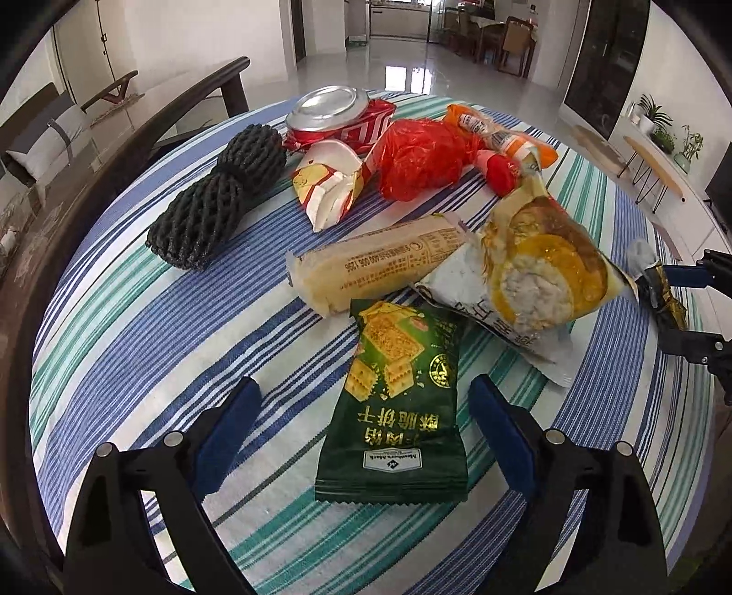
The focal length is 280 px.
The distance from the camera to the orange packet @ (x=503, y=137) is 18.2 cm.
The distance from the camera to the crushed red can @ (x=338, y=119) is 16.2 cm.
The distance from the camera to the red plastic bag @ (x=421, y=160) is 14.1 cm.
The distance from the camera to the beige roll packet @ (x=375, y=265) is 12.6 cm.
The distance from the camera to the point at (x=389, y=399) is 10.0 cm.
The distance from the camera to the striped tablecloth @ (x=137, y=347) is 12.2 cm.
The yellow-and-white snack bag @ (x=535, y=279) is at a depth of 8.8 cm.
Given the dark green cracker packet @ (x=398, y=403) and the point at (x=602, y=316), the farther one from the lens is the point at (x=602, y=316).
